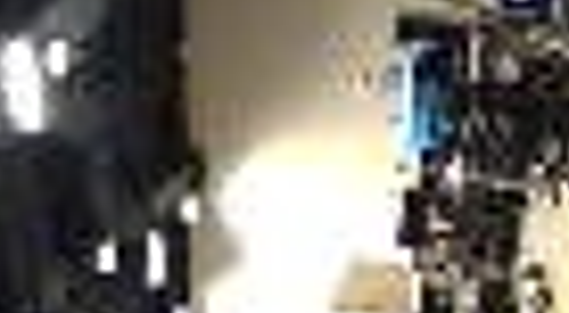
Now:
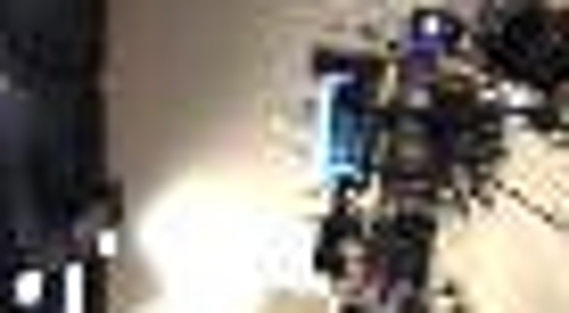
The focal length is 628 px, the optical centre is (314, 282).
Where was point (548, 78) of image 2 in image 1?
out of view
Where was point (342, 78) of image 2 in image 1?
[427, 45]
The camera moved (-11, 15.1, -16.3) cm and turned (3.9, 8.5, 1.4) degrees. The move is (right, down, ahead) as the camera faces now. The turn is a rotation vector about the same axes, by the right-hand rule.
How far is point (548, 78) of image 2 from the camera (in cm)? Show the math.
In image 1: out of view, so can't triangulate
Depth by eye ≈ 273.8 cm
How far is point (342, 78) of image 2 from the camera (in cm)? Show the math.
In image 1: (427, 45)
Lens distortion: too large to triangulate
Depth by eye ≈ 482.7 cm
